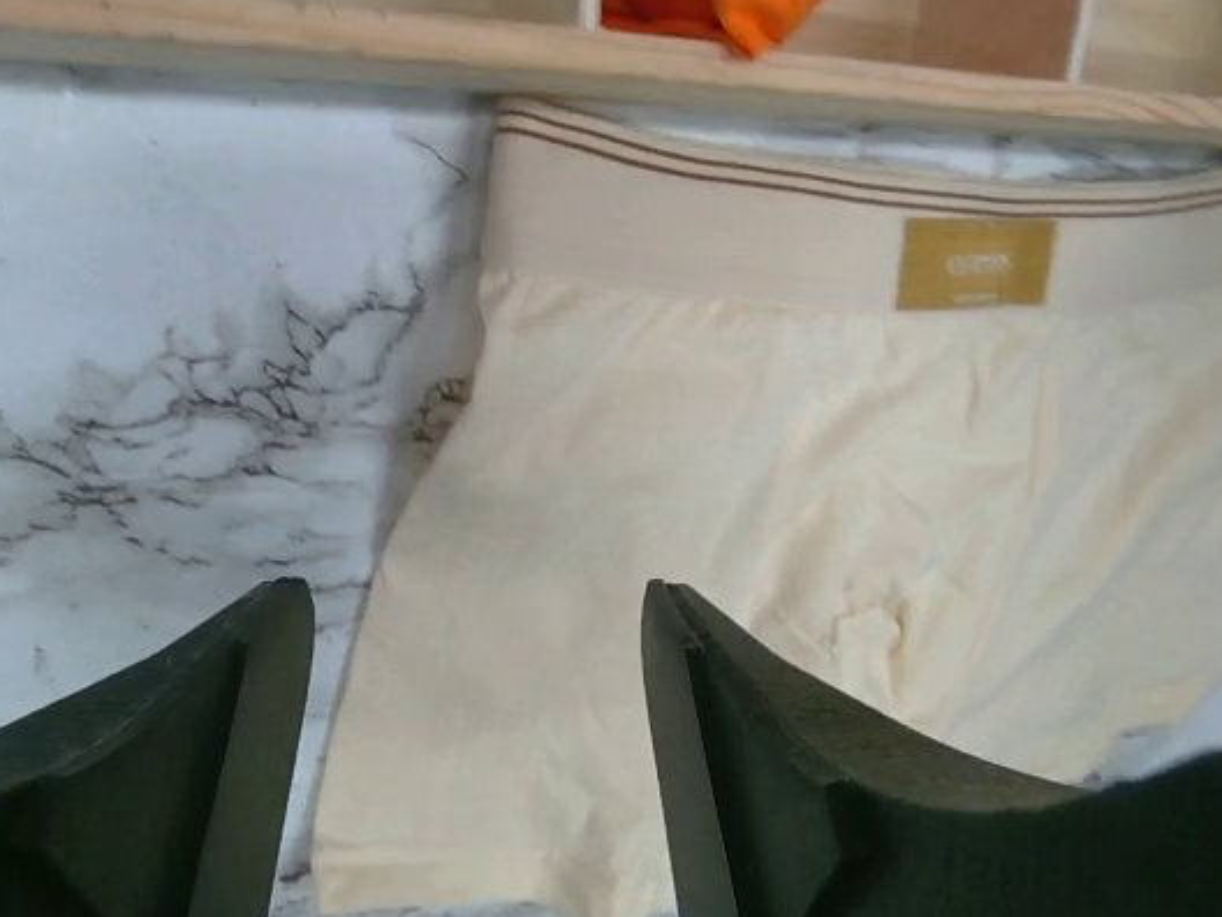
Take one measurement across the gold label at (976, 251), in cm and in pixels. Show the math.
Actual size ≈ 2.4 cm
Endpoints: (976, 221), (976, 306)
Apparent size = 306 − 221 = 85 px
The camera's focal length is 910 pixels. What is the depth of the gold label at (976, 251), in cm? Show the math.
Distance = focal length × actual size / apparent size = 910 × 2.4 / 85 = 25.7 cm
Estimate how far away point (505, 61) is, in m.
0.146
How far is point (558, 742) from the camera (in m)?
0.254
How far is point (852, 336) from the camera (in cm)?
24.8
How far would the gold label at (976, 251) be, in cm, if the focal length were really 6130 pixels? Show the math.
Distance = focal length × actual size / apparent size = 6130 × 2.4 / 85 = 173.1 cm
